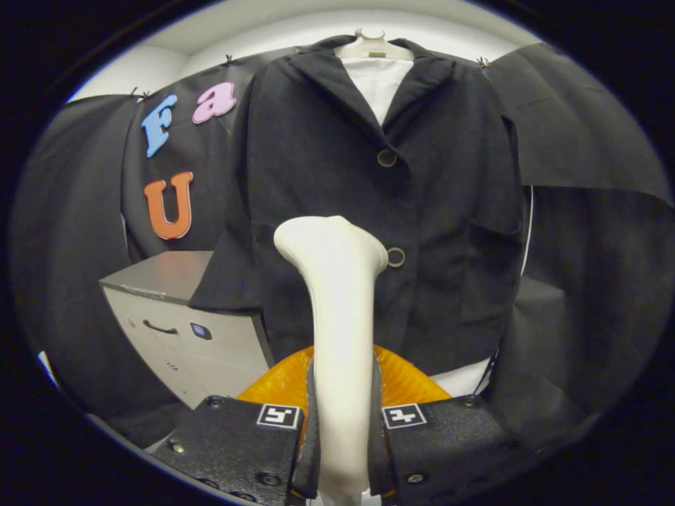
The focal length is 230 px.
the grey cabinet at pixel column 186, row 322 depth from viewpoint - 32 centimeters
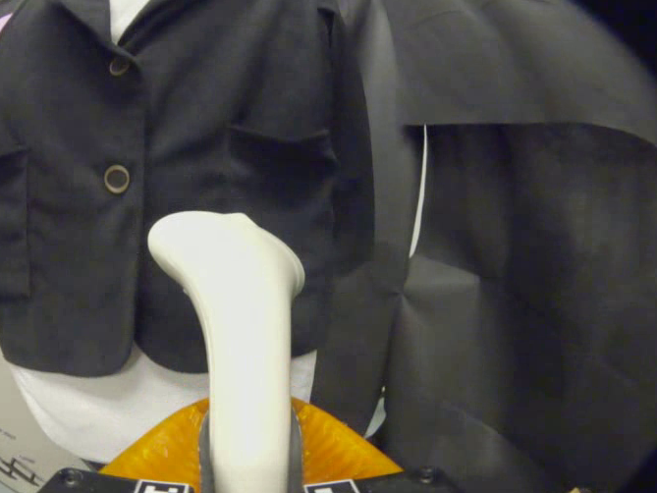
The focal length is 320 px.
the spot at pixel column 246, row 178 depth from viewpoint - 25 centimeters
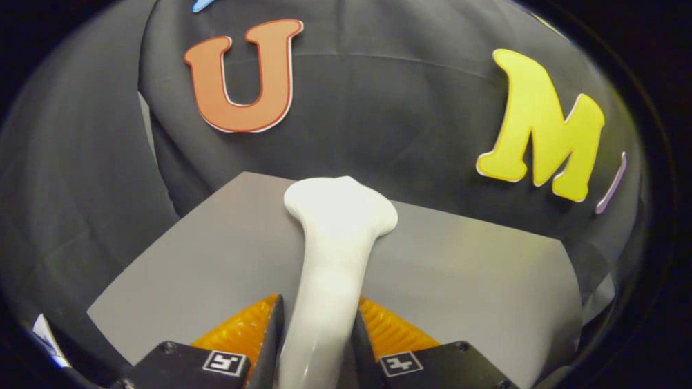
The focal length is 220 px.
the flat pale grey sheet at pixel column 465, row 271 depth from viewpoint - 14 centimeters
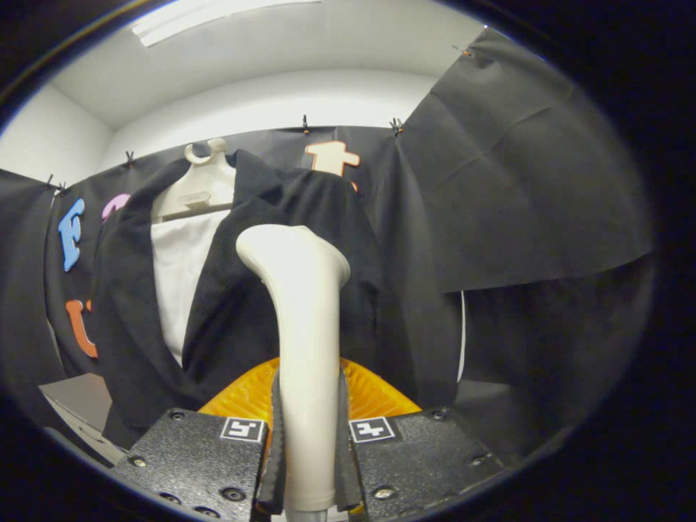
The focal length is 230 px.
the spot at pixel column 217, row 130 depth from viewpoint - 79 centimeters
